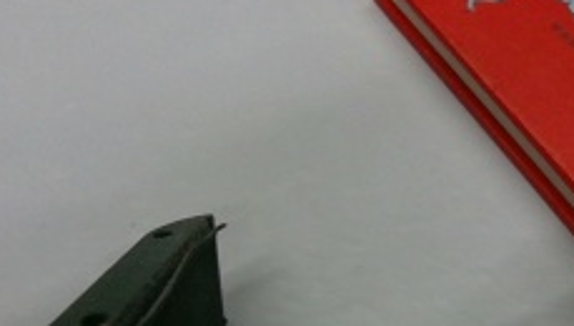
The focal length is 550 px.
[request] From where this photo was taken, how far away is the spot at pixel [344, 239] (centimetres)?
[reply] 11.0 centimetres
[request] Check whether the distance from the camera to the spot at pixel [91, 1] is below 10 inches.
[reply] yes
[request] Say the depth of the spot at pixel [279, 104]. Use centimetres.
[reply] 13.1 centimetres
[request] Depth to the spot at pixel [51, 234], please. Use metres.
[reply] 0.121 metres
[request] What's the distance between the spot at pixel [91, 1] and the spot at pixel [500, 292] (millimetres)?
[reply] 128 millimetres
